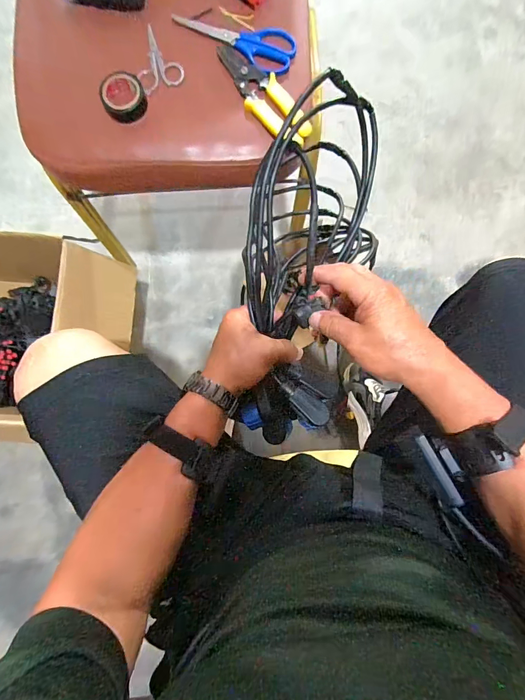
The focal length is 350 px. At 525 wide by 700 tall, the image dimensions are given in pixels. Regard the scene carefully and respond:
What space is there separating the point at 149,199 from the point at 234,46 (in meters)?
0.509

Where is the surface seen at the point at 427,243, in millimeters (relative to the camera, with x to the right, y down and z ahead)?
(426, -275, 898)

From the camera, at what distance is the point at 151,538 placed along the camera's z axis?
0.968 feet

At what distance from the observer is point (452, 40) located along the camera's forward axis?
0.946 metres

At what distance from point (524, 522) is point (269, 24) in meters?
0.615

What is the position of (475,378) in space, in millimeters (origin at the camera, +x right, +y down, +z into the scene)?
(177, 24, 289)

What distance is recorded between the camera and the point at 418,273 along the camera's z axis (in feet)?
2.841

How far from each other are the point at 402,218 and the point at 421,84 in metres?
0.396

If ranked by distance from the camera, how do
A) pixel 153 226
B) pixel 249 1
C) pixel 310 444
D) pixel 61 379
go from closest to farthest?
pixel 61 379 → pixel 249 1 → pixel 310 444 → pixel 153 226

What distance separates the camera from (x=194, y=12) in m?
0.445

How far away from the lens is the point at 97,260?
1.989ft

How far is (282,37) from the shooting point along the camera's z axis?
0.439m

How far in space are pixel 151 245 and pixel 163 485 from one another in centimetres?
72.7

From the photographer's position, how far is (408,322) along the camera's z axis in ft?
0.989

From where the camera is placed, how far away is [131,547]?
0.284 meters

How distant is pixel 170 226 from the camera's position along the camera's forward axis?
2.916 feet

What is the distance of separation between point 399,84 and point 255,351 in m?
1.003

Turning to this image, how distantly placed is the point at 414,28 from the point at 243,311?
3.596 ft

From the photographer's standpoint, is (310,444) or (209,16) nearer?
(209,16)

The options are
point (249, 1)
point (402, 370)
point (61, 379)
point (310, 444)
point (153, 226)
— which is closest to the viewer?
point (402, 370)

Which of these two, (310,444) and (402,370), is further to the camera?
(310,444)

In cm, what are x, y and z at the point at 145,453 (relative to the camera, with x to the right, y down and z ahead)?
(-11.2, 9.9, 33.1)

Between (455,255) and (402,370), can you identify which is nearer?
(402,370)
